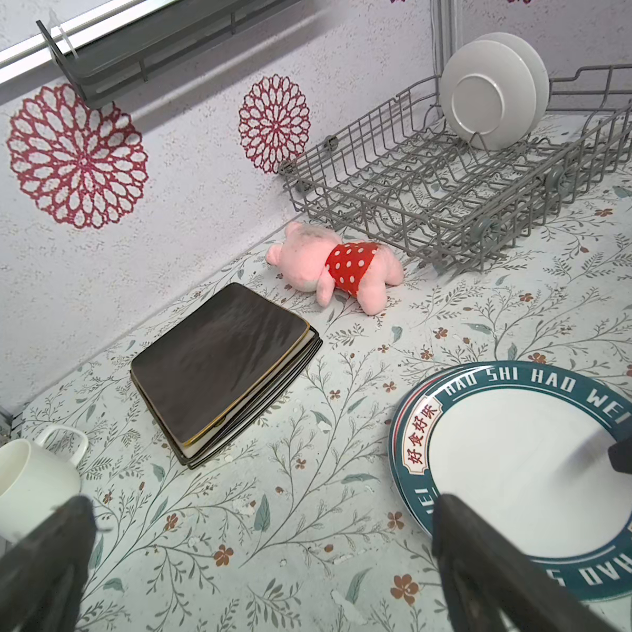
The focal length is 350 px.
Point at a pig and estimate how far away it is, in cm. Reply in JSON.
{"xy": [333, 265], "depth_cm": 50.6}
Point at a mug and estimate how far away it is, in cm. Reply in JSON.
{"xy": [21, 487], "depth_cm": 38.9}
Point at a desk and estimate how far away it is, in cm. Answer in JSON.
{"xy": [338, 437], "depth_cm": 38.2}
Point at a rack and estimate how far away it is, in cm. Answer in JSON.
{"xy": [482, 232], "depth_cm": 48.3}
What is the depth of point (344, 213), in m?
0.707
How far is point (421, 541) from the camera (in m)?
0.291
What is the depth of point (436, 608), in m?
0.259
